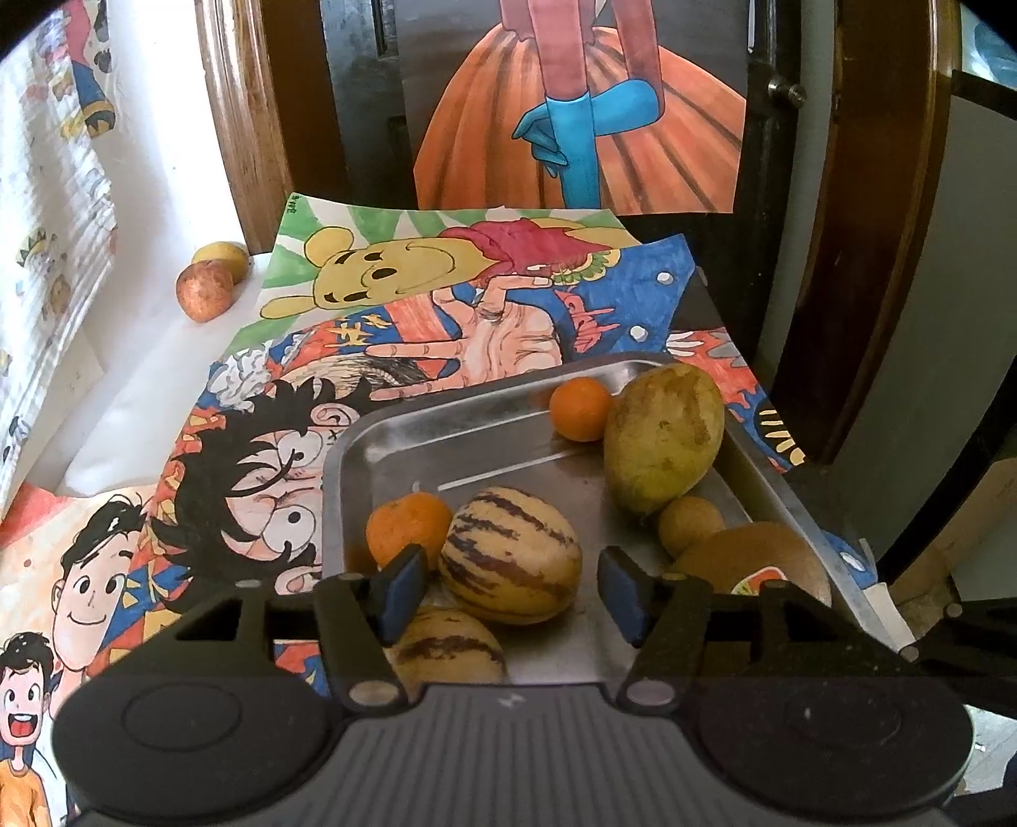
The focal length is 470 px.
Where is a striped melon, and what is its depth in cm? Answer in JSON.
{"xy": [510, 561], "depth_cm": 14.2}
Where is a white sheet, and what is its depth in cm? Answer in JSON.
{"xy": [128, 446], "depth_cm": 26.6}
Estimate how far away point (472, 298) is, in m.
0.307
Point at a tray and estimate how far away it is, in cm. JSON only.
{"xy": [453, 443], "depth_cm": 24.4}
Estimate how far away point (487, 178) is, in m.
0.664
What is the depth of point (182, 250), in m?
0.407
